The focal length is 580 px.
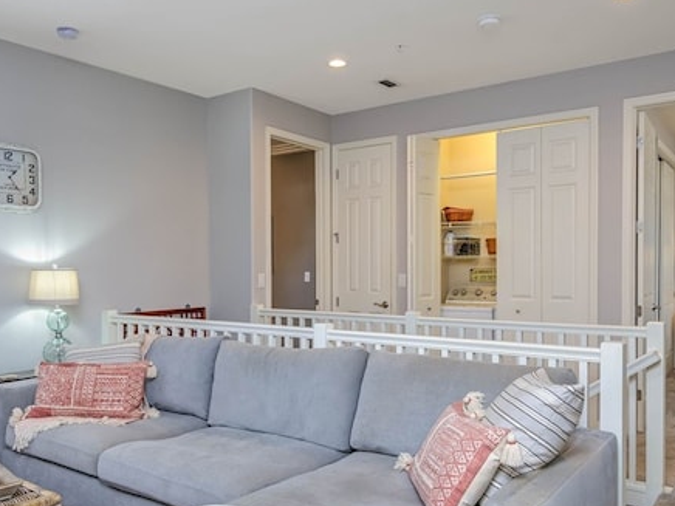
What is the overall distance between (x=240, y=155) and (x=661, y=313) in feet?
14.0

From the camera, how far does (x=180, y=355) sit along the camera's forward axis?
319cm

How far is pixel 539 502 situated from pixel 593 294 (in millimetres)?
3202

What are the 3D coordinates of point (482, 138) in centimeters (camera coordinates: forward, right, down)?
(623, 153, -121)

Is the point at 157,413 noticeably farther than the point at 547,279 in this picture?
No

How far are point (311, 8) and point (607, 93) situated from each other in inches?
94.1

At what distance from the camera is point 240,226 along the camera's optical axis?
4.92m

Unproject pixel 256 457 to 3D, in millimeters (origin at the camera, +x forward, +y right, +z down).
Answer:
(2402, -342, 857)

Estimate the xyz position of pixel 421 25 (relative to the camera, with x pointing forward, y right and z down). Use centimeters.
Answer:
(362, 52, -140)

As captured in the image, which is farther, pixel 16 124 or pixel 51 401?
pixel 16 124

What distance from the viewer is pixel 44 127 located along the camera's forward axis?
156 inches

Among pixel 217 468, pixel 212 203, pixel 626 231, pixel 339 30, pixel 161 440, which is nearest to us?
pixel 217 468

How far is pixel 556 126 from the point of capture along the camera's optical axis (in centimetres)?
467

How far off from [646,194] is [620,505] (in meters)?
3.01

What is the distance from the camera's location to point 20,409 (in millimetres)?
2980

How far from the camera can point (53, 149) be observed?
158 inches

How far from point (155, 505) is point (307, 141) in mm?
3780

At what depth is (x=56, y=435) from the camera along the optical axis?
2760mm

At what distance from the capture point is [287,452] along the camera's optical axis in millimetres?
2472

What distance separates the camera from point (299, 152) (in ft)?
22.0

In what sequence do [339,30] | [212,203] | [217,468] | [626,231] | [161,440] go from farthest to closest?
1. [212,203]
2. [626,231]
3. [339,30]
4. [161,440]
5. [217,468]

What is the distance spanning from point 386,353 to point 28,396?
196cm

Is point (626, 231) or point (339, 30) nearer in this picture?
point (339, 30)
